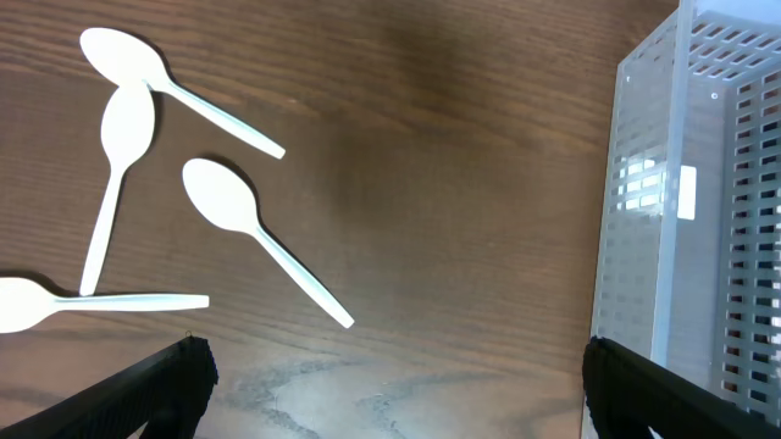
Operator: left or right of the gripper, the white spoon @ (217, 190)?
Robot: left
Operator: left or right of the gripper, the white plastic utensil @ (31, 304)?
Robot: left
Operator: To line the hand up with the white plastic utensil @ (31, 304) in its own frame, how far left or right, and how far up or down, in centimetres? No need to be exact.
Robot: left 26 centimetres, then down 10 centimetres
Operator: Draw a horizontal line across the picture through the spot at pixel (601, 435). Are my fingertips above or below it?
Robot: above
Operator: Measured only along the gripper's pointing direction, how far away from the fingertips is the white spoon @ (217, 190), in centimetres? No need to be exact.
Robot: 21 centimetres
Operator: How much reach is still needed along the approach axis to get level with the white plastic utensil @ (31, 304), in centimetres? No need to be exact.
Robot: 15 centimetres
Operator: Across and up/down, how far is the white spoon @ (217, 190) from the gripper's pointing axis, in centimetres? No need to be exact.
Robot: left 13 centimetres, then down 4 centimetres
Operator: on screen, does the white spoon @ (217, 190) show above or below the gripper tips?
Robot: above
